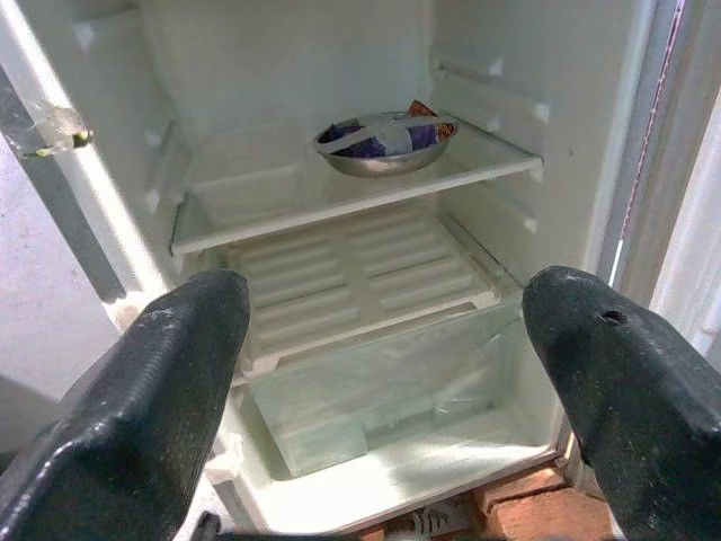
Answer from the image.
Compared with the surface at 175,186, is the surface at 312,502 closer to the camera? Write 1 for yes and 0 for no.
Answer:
0
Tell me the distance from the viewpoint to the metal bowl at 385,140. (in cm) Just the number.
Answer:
49.3
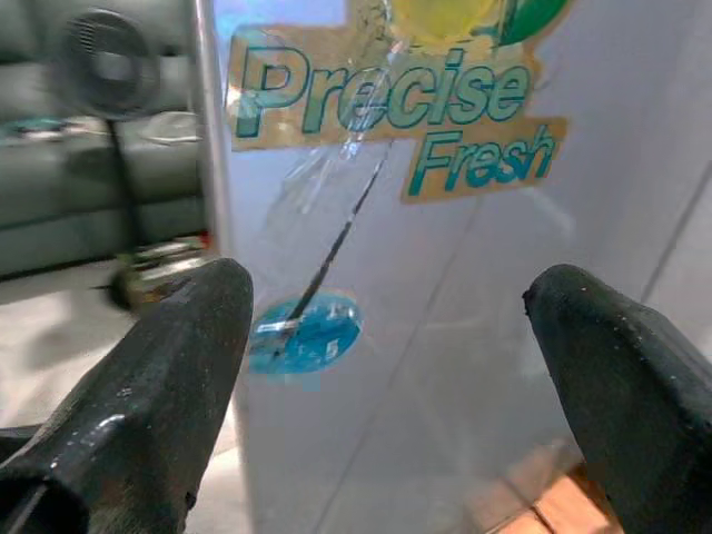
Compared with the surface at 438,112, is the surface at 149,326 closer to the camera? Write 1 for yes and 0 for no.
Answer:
1
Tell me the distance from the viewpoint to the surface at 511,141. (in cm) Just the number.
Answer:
27.9
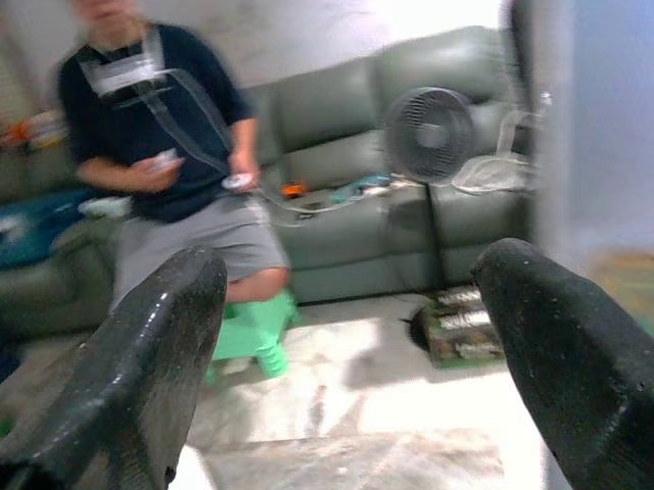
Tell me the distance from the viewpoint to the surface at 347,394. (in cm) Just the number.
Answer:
122.3
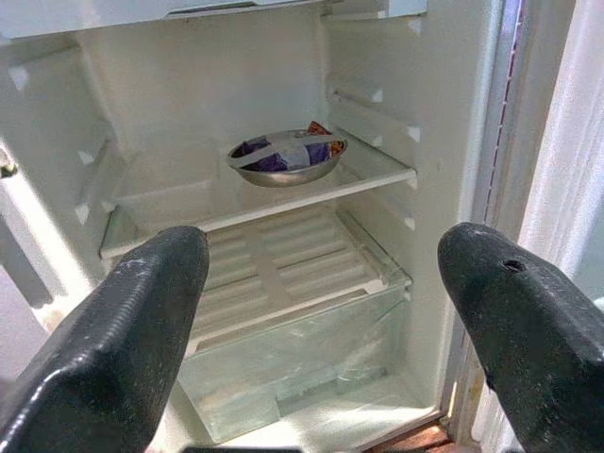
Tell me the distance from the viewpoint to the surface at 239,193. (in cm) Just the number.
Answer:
46.9
